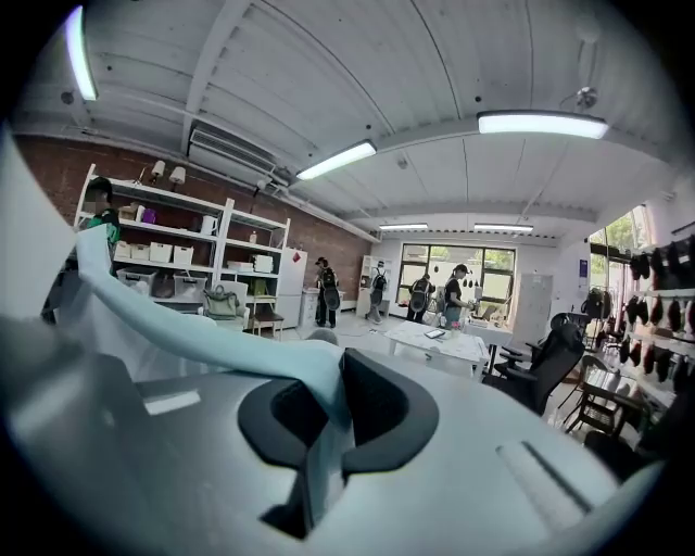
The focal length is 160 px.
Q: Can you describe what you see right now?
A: I see a bright workshop-like room through a wide fisheye view, with several people standing around, white shelves holding bins, a table, dark office chairs, and my dark gripper pads up close on a pale surface.
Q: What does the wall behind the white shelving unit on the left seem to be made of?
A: It seems to be made of reddish-brown brick.
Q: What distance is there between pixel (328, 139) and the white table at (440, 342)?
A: Taking depth into account, pixel (328, 139) and the white table at (440, 342) are 258 centimeters apart.
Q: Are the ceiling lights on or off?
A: Switched on
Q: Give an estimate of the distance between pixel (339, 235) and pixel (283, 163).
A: As the crow flies, pixel (339, 235) to pixel (283, 163) is 271 centimeters.
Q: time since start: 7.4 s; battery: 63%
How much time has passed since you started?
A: 7.4 s
